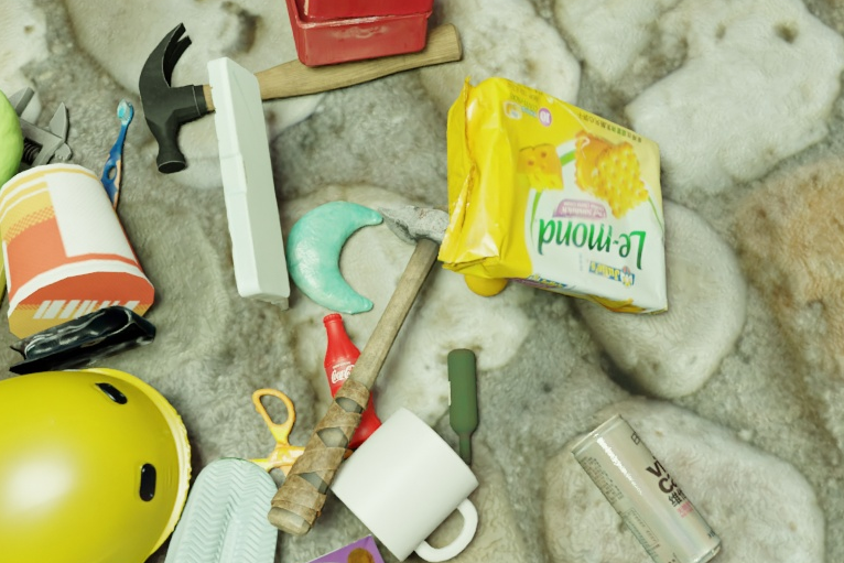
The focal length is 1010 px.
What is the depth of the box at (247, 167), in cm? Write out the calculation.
Edges: (230, 59), (265, 301)
Real span ~ 21.0 cm
Apparent span = sqrt((265 - 230)**2 + (301 - 59)**2) = 245 px
Depth = focal length * real span / apparent span = 1010 * 21.0 / 245 = 86.6 cm
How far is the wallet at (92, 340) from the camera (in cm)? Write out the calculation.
Edges: (9, 369), (148, 320)
Real span ~ 12.9 cm
Apparent span = sqrt((148 - 9)**2 + (369 - 320)**2) = 147 px
Depth = focal length * real span / apparent span = 1010 * 12.9 / 147 = 88.6 cm
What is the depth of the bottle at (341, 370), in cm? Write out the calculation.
Edges: (326, 314), (366, 439)
Real span ~ 11.5 cm
Apparent span = sqrt((366 - 326)**2 + (439 - 314)**2) = 131 px
Depth = focal length * real span / apparent span = 1010 * 11.5 / 131 = 88.7 cm
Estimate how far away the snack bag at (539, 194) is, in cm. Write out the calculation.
Edges: (493, 77), (493, 294)
Real span ~ 18.0 cm
Apparent span = 294 - 77 = 217 px
Depth = focal length * real span / apparent span = 1010 * 18.0 / 217 = 83.8 cm
